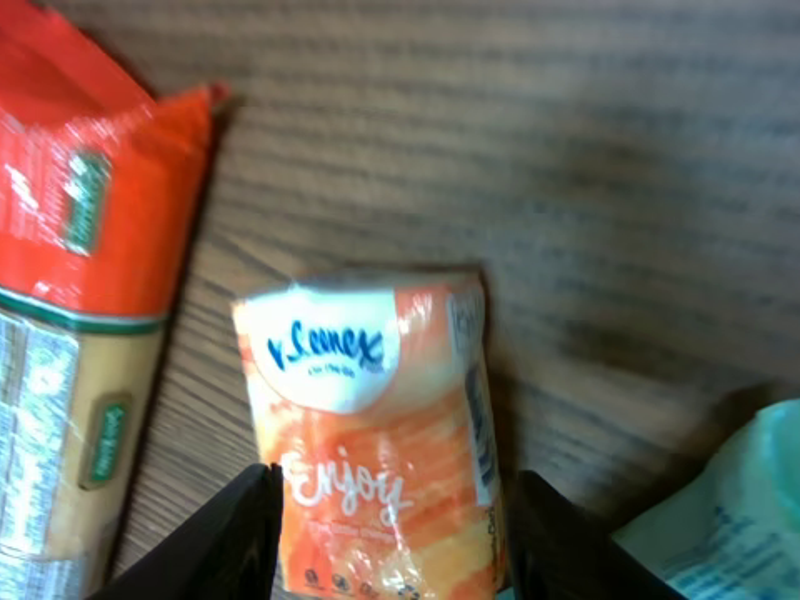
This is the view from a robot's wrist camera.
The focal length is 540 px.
To center on the teal packet at pixel x=755, y=535, the arm must translate right.
